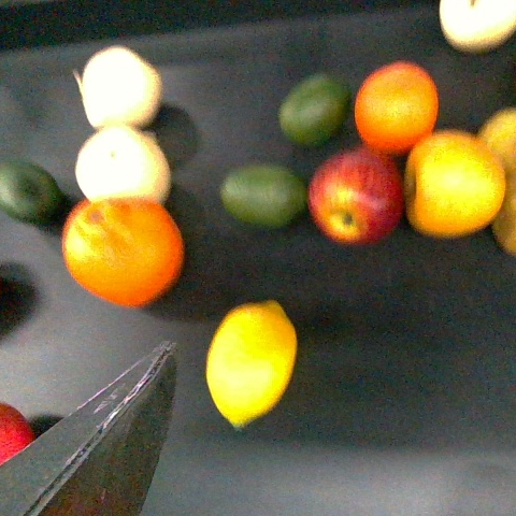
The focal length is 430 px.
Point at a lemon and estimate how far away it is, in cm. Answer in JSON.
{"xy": [252, 360], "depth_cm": 30.2}
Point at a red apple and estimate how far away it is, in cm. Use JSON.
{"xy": [357, 194], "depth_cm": 34.6}
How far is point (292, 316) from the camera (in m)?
0.376
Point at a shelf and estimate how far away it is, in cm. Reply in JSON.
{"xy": [423, 356], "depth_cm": 34.5}
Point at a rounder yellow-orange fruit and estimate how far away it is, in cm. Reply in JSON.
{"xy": [454, 183], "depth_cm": 33.7}
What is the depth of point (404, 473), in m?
0.310
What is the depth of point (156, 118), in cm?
50.8
